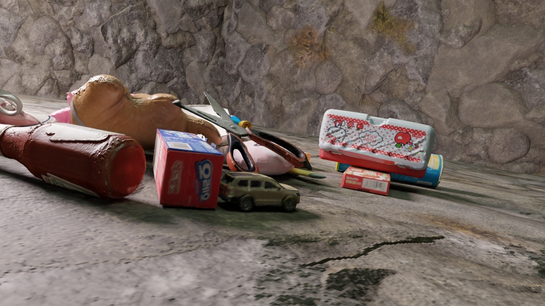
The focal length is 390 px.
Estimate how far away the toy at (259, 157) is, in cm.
65.2
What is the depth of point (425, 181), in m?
0.80
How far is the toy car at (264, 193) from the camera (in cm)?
41.0
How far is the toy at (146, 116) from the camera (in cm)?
61.3
